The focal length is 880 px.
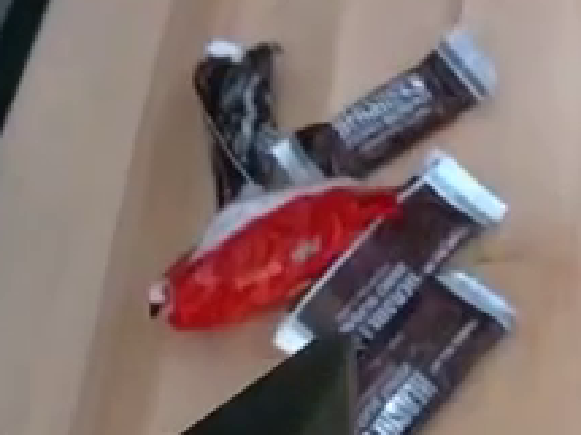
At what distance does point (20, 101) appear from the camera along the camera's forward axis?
38.2cm

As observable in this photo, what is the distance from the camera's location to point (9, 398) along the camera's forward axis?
0.309 m

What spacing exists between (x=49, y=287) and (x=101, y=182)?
0.142ft

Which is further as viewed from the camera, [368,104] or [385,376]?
[368,104]

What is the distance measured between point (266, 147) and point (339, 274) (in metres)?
0.062

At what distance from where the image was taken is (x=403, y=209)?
0.883 ft

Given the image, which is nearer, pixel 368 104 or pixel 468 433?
pixel 468 433

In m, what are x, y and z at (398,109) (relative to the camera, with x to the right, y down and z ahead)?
(0.037, -0.036, 0.295)

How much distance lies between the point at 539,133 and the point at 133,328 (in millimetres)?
148

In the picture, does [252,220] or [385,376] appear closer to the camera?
[385,376]

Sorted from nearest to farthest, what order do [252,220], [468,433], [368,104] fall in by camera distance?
[468,433] < [252,220] < [368,104]

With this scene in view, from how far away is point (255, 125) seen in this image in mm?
310

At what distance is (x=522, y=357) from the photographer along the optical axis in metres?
0.244

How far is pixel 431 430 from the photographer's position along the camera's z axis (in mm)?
244

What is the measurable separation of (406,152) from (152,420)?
0.117 m

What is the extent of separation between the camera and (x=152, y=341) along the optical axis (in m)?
0.298

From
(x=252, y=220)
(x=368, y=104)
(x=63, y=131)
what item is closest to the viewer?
(x=252, y=220)

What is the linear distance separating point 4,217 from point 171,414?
4.58 inches

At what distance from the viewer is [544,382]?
0.780 feet

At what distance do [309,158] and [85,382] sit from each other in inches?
4.05

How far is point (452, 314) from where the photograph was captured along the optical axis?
0.252 m

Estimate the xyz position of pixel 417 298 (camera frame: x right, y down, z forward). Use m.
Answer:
(0.038, 0.024, 0.257)

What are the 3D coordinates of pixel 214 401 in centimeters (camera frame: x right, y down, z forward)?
(-2.2, 5.6, 27.8)
